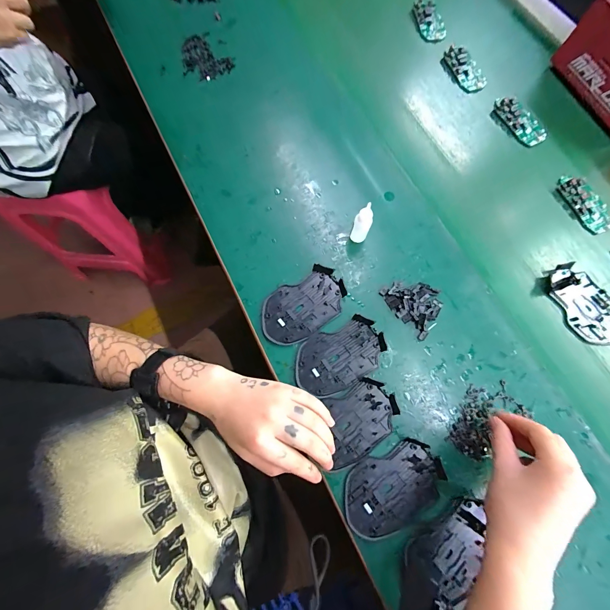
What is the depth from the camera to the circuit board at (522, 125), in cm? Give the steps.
Opposite edges: (498, 98), (540, 143)
Actual span across the line of sight ≈ 10.0 cm
Span in the image = √((540 - 498)² + (143 - 98)²) = 62 px
Focal length ≈ 290 px
Depth = focal length × actual span / span in the image = 290 × 10.0 / 62 = 46.8 cm
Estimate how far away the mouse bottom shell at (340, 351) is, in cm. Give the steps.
Opposite edges: (295, 381), (384, 339)
Actual span across the line of sight ≈ 12.1 cm
Span in the image = √((384 - 295)² + (381 - 339)²) = 98 px
Depth = focal length × actual span / span in the image = 290 × 12.1 / 98 = 35.8 cm
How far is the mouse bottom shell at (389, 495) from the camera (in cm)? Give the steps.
Opposite edges: (344, 512), (442, 463)
Actual span across the line of sight ≈ 12.0 cm
Span in the image = √((442 - 344)² + (512 - 463)²) = 110 px
Depth = focal length × actual span / span in the image = 290 × 12.0 / 110 = 31.6 cm
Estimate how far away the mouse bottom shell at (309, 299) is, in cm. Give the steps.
Opposite edges: (263, 334), (342, 279)
Actual span across the line of sight ≈ 12.3 cm
Span in the image = √((342 - 263)² + (334 - 279)²) = 96 px
Depth = focal length × actual span / span in the image = 290 × 12.3 / 96 = 37.2 cm
